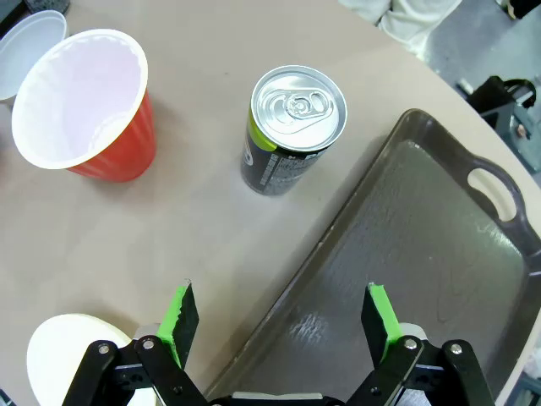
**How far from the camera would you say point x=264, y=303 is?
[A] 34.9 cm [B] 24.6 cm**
[B] 24.6 cm

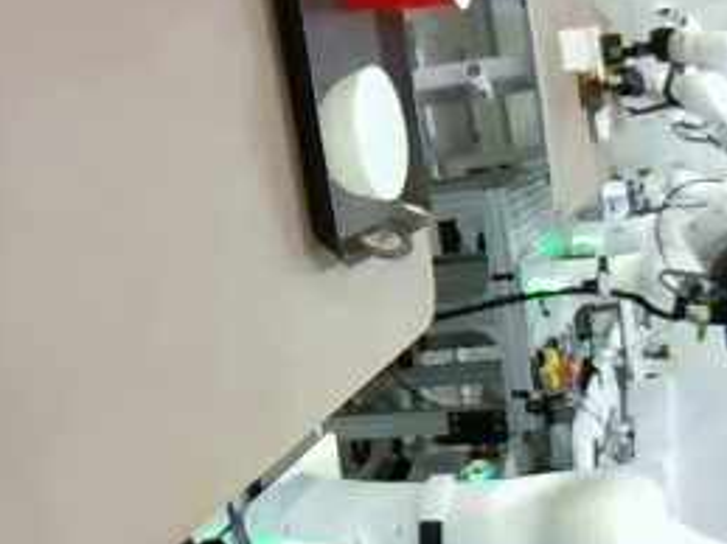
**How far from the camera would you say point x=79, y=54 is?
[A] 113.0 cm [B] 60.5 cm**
[B] 60.5 cm

